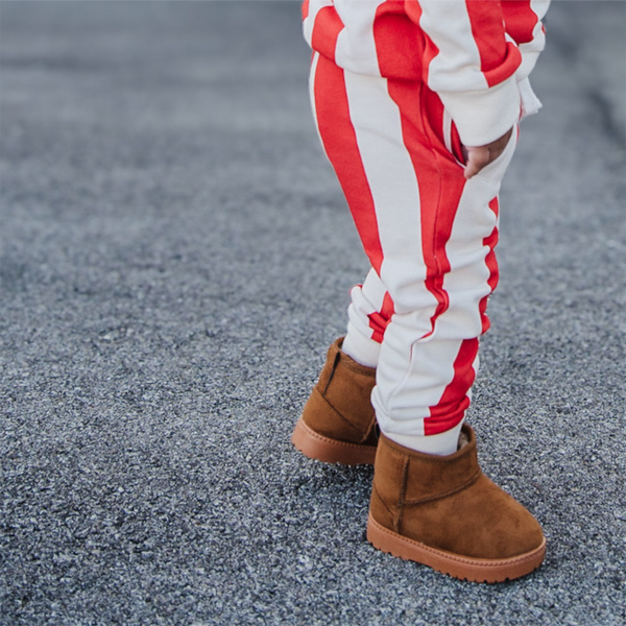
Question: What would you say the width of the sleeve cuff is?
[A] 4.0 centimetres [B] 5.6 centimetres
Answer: [B] 5.6 centimetres

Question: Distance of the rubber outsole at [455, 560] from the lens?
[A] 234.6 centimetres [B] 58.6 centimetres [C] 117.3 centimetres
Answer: [C] 117.3 centimetres

